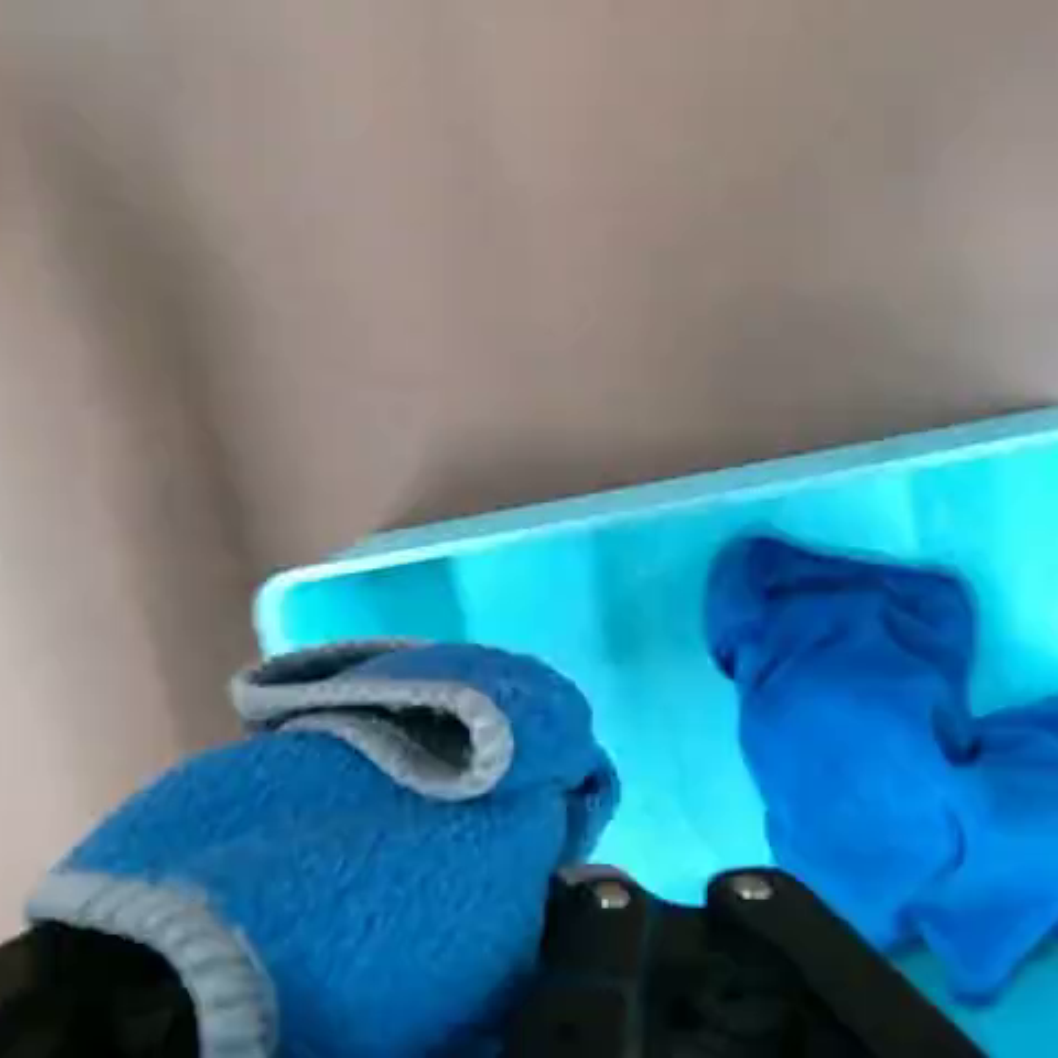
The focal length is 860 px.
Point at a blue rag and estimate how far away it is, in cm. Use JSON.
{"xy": [336, 876], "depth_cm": 9.6}
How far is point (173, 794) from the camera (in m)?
0.10
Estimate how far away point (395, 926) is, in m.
0.10
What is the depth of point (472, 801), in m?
0.11
